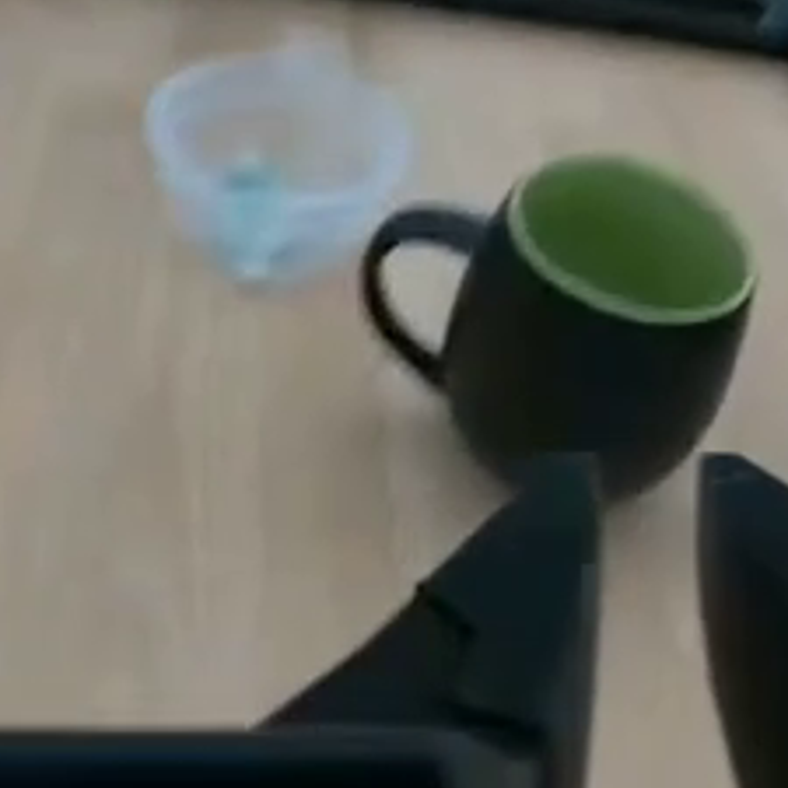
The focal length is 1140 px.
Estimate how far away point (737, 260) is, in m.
0.376
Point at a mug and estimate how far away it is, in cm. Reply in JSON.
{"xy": [583, 362], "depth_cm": 35.1}
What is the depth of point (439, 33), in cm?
66.0
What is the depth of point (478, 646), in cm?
6.7
